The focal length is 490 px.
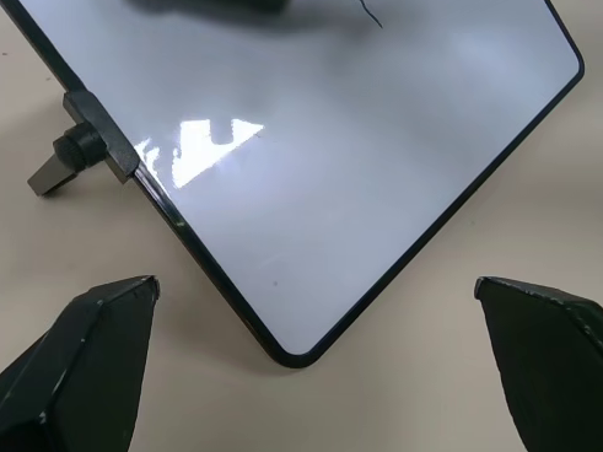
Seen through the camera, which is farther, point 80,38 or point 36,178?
point 36,178

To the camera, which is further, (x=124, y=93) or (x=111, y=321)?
(x=124, y=93)

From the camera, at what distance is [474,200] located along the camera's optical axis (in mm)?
259

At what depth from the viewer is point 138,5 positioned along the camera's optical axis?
182 millimetres

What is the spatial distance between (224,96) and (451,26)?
0.454ft

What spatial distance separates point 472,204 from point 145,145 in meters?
0.169

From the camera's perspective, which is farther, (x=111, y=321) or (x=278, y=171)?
(x=278, y=171)

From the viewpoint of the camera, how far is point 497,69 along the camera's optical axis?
273mm

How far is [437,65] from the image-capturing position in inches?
9.83

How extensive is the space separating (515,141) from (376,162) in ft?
0.327

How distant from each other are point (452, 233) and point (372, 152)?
0.062 metres

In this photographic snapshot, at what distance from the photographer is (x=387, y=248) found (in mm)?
213

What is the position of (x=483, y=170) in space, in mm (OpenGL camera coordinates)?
(94, 29, -255)

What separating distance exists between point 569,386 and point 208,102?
155mm

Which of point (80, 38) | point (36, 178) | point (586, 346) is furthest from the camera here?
point (36, 178)

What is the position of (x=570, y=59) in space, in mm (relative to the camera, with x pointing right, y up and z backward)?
(166, 103, -309)

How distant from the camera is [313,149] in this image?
205 millimetres

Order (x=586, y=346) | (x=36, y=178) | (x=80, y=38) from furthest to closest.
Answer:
(x=36, y=178) > (x=80, y=38) > (x=586, y=346)

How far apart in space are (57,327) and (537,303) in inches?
3.08

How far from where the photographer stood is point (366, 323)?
0.684ft

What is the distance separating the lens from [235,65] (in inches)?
7.69

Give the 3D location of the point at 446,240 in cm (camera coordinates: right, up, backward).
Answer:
(7.1, -0.7, -24.2)

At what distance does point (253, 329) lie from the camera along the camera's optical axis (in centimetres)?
17.6
